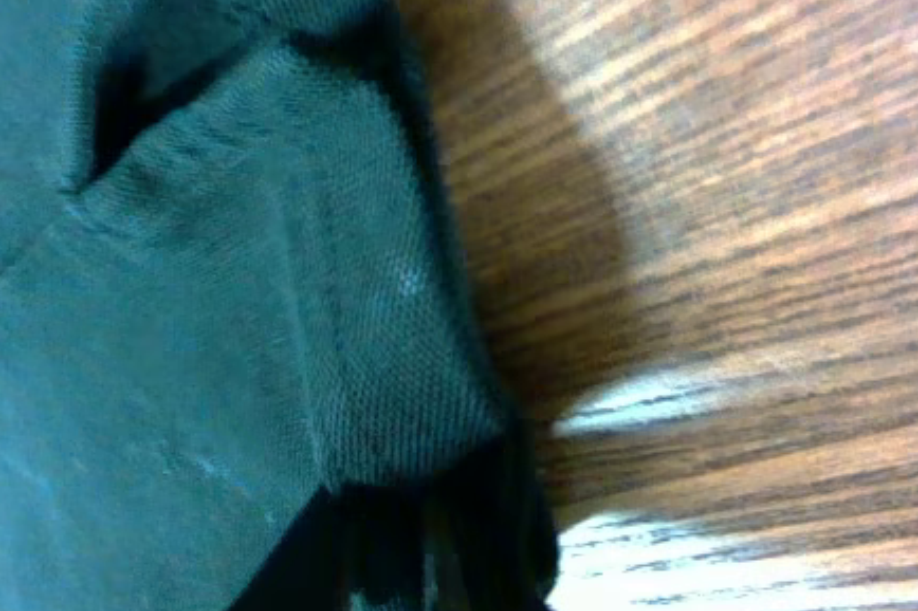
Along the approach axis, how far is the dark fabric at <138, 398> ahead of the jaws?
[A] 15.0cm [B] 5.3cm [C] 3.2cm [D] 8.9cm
[C] 3.2cm
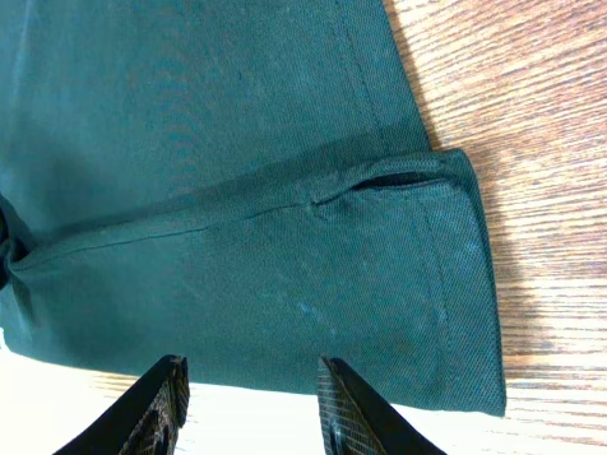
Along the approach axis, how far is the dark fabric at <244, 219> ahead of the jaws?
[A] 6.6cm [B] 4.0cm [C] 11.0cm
[C] 11.0cm
